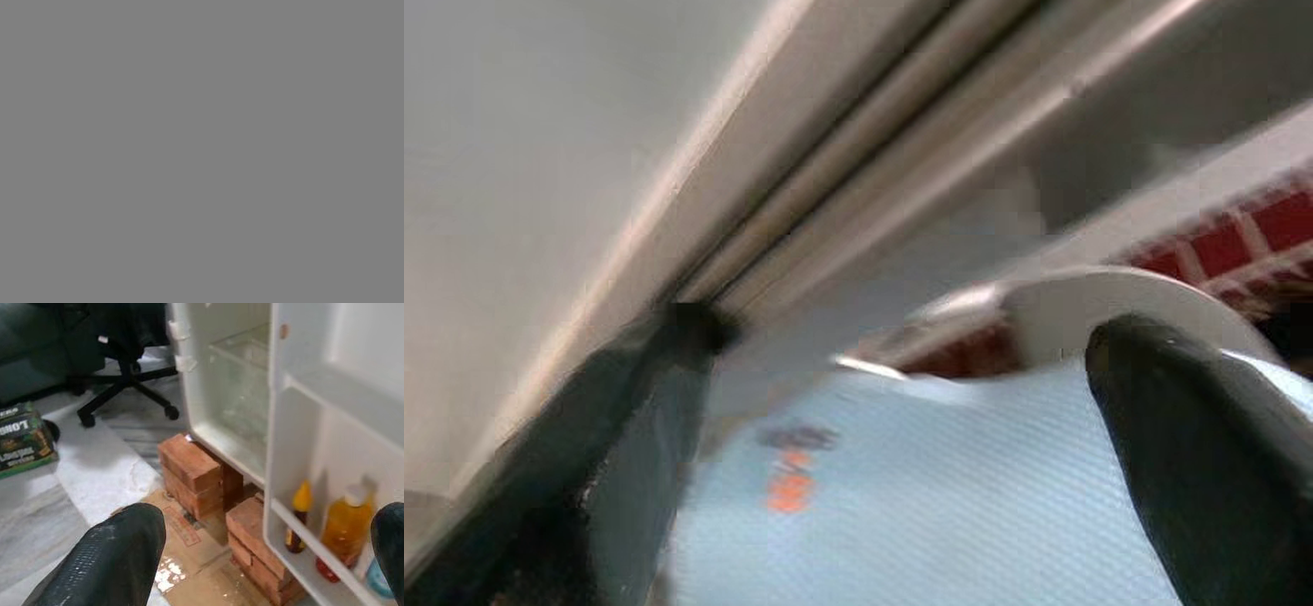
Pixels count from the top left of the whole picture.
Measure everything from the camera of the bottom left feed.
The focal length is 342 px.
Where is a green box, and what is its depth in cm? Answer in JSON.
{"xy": [14, 439], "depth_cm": 115.2}
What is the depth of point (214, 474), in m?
0.938
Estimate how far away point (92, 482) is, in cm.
117.3
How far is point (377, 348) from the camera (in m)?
0.361
